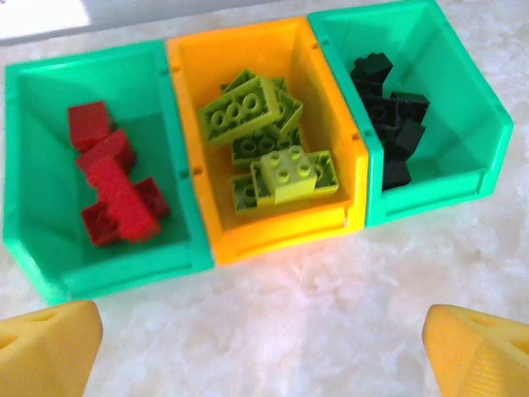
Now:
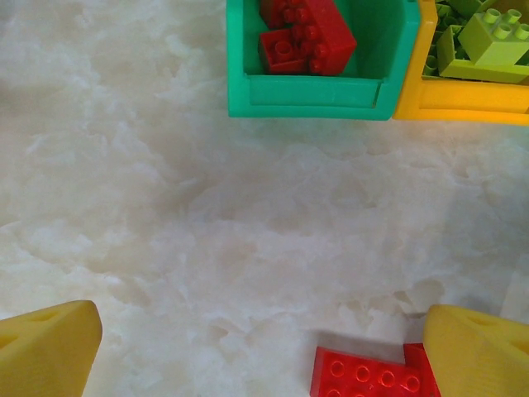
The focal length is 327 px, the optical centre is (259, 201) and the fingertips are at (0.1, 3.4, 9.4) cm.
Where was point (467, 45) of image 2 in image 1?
[267, 183]
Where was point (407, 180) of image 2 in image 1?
[257, 311]
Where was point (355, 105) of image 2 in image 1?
[174, 267]
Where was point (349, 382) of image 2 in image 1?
out of view
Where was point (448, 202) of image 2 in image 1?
[301, 321]
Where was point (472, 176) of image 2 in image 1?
[322, 286]
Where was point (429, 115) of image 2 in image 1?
[251, 254]
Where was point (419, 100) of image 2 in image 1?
[233, 247]
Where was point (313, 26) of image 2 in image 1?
[111, 209]
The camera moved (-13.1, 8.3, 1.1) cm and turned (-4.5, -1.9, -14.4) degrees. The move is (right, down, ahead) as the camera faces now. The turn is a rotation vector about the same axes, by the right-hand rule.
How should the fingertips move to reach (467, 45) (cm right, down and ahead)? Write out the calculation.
Same point in image 1: (267, 183)
Lens distortion: small
Corrected for the turn = (267, 183) rotated by (4.5, 1.9, 14.4) degrees = (285, 161)
Parallax in x = 285 - 467 = -182 px
Pixels from centre = 285 - 259 = 26 px
Depth = (focal length * move right - pixels from centre * move ahead) / parallax = (327 * (-13.1) - 26 * 1.1) / (-182) = (-4283.7 - 28.6) / (-182) = -4312.3 / (-182) = 23.7 cm
Right of the camera ~ 15.4 cm
Down from the camera ~ -11.4 cm
From the fingertips = (right, down, depth) - fingertips = (15.4, -11.4, 23.7) - (0.1, 3.4, 9.4) = (15.3, -14.8, 14.3) cm
Would closing now pinch that exact spot? no
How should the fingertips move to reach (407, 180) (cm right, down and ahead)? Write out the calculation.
Same point in image 1: (257, 311)
Lens distortion: small
Corrected for the turn = (257, 311) rotated by (4.5, 1.9, 14.4) degrees = (244, 281)
Parallax in x = 244 - 407 = -163 px
Pixels from centre = 244 - 259 = -15 px
Depth = (focal length * move right - pixels from centre * move ahead) / parallax = (327 * (-13.1) - (-15) * 1.1) / (-163) = (-4283.7 - (-16.5)) / (-163) = -4267.2 / (-163) = 26.2 cm
Right of the camera = (x - centre x) * depth / focal length = (407 - 259) * 26.2 / 327 = 11.9 cm
Down from the camera = (y - centre y) * depth / focal length = (180 - 201) * 26.2 / 327 = -1.7 cm
From the fingertips = (right, down, depth) - fingertips = (11.9, -1.7, 26.2) - (0.1, 3.4, 9.4) = (11.8, -5.1, 16.8) cm
Would closing now pinch that exact spot? no
